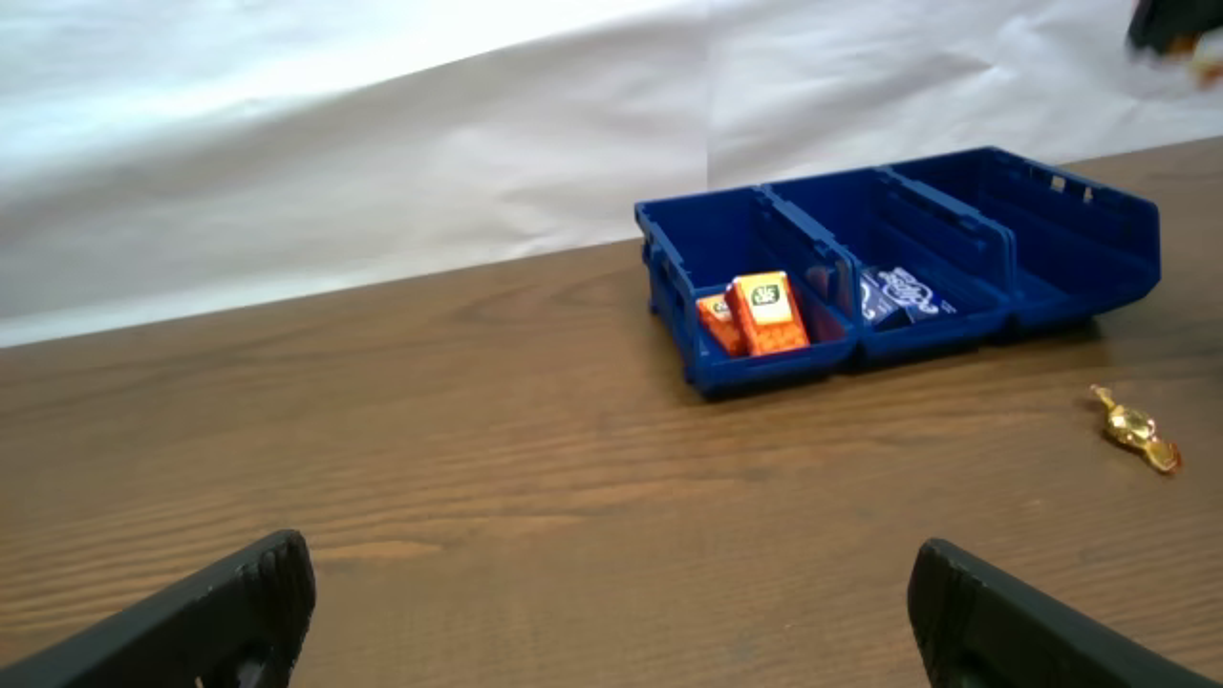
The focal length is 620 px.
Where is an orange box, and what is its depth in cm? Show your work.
Position in the image: (761, 302)
Endpoints: (753, 275), (777, 350)
Size in the image = √((777 − 753)² + (350 − 275)²) = 79 px
Actual size ≈ 5.2 cm
Depth = focal length × actual size ÷ size in the image = 620 × 5.2 ÷ 79 = 40.8 cm
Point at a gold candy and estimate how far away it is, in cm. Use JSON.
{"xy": [1132, 427], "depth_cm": 32.0}
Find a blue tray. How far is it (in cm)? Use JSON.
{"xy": [975, 216], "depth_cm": 38.6}
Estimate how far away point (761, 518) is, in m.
0.31
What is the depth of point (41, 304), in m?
0.57
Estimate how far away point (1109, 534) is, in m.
0.28
